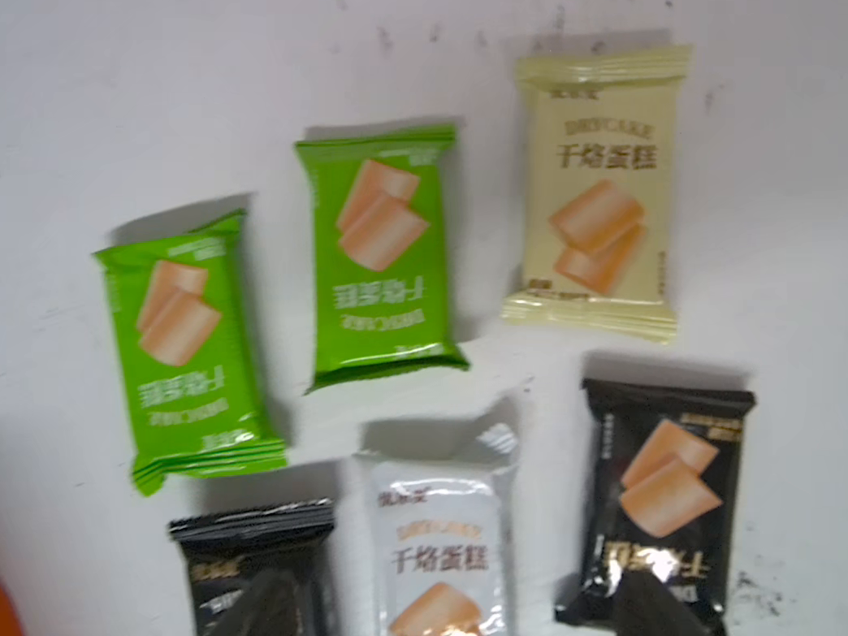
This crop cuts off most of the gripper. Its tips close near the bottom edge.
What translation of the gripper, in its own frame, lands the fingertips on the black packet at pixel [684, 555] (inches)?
2.8 in right / 2.2 in down / 2.1 in forward
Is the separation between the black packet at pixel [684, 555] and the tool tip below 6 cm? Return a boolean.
false
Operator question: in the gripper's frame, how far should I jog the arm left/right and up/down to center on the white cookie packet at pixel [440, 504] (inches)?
0.1 in left / 1.8 in down
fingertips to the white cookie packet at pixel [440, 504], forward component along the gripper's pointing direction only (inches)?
2.5 in
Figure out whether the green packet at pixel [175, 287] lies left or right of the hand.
left
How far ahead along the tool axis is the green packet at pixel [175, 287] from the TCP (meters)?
0.099 m
